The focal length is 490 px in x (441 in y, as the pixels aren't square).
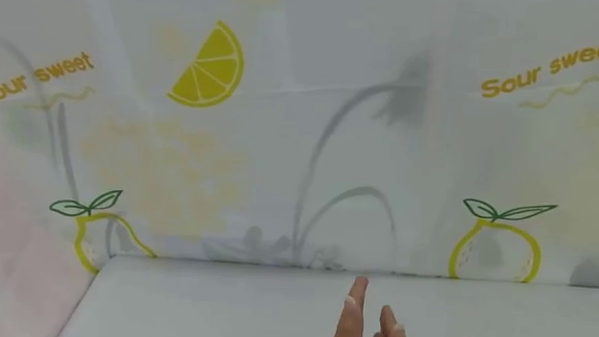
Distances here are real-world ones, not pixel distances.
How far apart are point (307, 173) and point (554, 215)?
0.348 metres

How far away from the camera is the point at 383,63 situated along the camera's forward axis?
0.555 m

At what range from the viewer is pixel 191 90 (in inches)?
23.06

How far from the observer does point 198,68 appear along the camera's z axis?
22.35 inches

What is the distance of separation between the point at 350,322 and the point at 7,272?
463 mm

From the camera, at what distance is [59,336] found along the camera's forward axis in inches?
26.50

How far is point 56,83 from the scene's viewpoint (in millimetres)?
609

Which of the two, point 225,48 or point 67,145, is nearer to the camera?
point 225,48

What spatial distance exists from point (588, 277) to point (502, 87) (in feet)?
1.284

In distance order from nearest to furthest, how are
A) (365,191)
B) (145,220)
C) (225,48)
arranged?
(225,48) < (365,191) < (145,220)

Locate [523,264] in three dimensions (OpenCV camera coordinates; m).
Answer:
(0.339, 0.161, 0.728)

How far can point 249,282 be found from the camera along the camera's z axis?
785mm

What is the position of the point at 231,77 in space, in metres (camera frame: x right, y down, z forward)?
(-0.079, -0.116, 0.573)

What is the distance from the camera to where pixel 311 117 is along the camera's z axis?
600 millimetres

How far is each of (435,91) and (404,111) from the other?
0.141 feet

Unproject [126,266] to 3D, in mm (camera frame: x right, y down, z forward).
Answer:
(-292, 185, 806)

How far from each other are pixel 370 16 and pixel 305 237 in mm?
351

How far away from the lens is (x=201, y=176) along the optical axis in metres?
0.664

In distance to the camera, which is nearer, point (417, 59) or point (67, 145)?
point (417, 59)

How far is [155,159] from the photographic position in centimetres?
65.9

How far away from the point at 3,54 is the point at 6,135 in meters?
0.114

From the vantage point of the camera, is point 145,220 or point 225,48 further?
point 145,220

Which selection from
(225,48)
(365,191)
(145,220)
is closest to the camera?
(225,48)
